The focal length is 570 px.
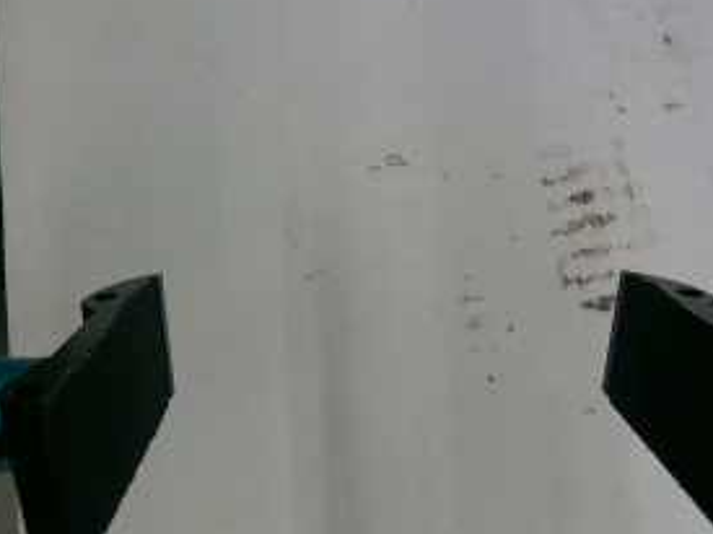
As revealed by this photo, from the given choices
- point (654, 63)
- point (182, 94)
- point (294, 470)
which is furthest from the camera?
point (654, 63)

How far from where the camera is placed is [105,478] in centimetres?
7.6

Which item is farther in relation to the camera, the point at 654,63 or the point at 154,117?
the point at 654,63

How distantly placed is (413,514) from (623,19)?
23.3 centimetres

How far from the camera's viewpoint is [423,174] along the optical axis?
239 mm

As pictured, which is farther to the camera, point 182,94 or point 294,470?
point 182,94

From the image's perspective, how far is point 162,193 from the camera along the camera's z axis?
0.747 ft

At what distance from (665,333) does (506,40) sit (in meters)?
0.197

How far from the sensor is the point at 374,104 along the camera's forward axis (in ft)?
0.794

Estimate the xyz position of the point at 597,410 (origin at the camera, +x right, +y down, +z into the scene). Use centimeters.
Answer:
(9.6, 5.8, 22.9)

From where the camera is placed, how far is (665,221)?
0.804 feet

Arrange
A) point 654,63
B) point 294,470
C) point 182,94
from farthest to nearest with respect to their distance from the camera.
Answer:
point 654,63
point 182,94
point 294,470

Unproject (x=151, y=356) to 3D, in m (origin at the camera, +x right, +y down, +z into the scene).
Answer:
(-0.035, 0.015, 0.095)

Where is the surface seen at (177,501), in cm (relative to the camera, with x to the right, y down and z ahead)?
(-6.8, 8.9, 20.9)

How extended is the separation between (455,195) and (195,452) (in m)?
0.146

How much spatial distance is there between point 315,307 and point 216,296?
0.040m

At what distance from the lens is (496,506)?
21.9 centimetres

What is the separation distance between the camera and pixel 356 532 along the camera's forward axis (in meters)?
0.213

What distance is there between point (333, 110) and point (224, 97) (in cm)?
4.6

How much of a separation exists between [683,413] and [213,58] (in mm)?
219

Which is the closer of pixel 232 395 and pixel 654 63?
pixel 232 395

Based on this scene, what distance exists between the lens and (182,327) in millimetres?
220

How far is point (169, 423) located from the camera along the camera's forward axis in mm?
213
